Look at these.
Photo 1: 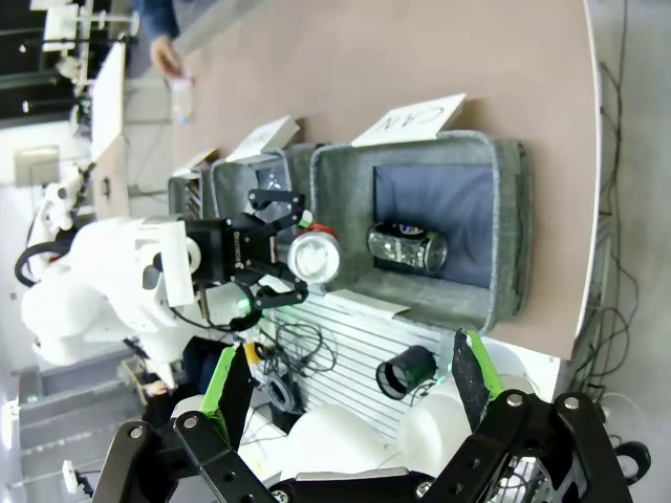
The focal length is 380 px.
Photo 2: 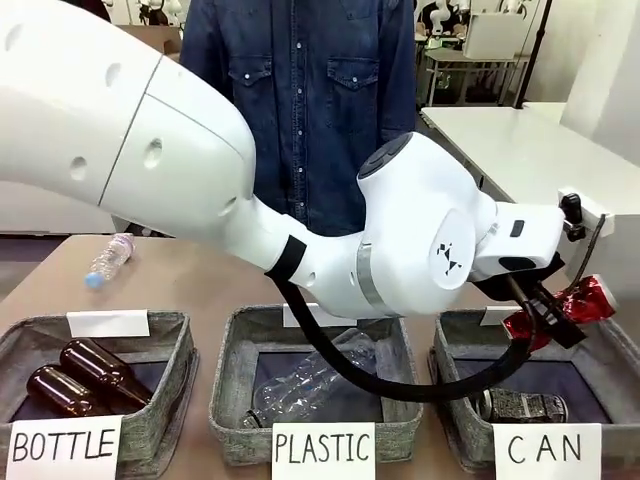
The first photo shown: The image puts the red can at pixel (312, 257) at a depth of 40 cm.
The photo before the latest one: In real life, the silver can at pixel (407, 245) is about 12 cm long.
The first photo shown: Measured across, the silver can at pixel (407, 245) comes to 6 cm.
